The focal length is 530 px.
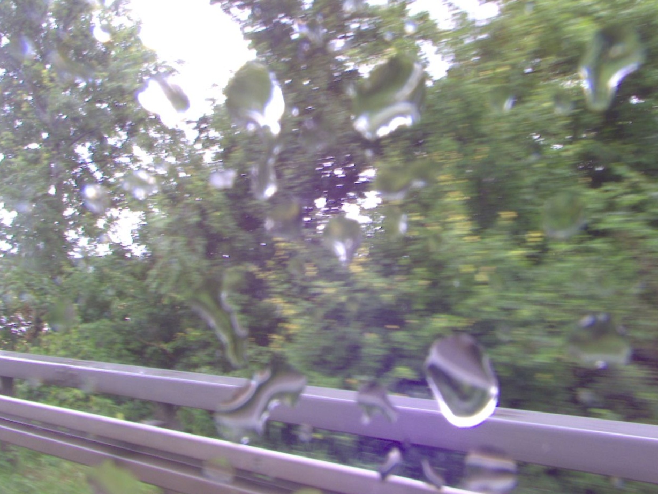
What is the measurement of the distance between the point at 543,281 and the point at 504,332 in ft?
2.13

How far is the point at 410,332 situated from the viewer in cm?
432

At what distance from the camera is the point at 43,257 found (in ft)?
27.0

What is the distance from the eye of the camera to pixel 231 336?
5881mm

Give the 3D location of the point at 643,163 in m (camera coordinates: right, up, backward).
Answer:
(3.32, 0.84, -5.49)

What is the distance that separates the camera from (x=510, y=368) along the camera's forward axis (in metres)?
3.97

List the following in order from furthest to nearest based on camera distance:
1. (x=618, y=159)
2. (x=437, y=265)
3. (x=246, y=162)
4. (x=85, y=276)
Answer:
(x=85, y=276)
(x=246, y=162)
(x=618, y=159)
(x=437, y=265)

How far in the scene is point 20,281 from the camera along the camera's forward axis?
25.0 feet

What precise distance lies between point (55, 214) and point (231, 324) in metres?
4.56

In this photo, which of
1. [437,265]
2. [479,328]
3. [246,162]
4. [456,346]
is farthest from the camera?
[246,162]

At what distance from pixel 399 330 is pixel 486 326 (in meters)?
0.74

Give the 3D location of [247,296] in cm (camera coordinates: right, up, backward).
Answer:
(-91, -54, -596)

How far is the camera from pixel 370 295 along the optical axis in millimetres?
4624

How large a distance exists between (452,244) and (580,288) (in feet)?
4.58

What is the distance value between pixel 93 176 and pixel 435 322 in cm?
983

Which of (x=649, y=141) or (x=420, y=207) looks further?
(x=649, y=141)

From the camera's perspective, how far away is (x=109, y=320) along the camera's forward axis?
7.53 metres

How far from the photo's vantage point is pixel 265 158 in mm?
5657

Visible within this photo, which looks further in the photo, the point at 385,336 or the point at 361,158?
the point at 361,158

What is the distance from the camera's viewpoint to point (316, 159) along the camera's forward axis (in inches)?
240

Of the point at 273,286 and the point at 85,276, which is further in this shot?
the point at 85,276

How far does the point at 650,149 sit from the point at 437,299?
11.2 feet

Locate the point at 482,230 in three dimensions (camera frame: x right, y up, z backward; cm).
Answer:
(155, 16, -528)
